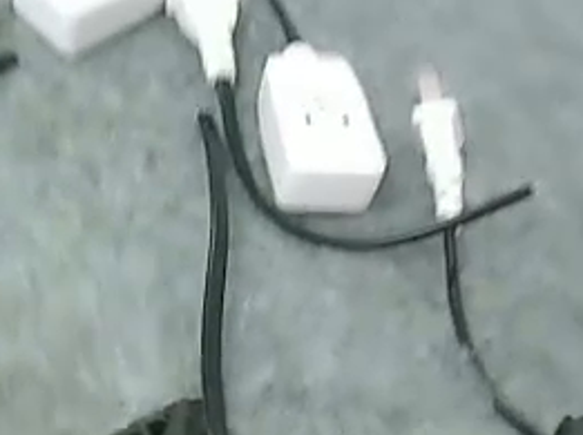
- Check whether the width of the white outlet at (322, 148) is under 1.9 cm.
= No.
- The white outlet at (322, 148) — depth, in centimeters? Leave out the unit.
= 28.8
